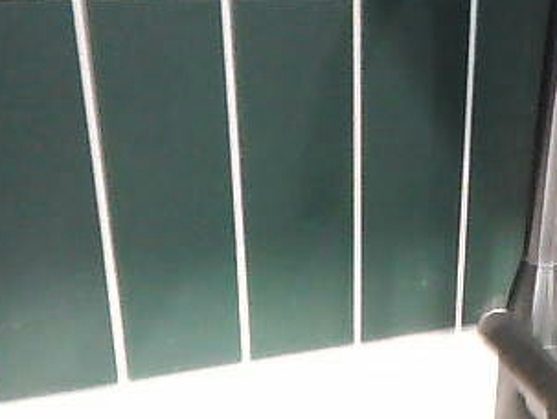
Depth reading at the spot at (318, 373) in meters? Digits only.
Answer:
0.555
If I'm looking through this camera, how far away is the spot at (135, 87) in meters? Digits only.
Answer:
0.486
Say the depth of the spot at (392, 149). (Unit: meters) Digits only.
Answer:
0.532
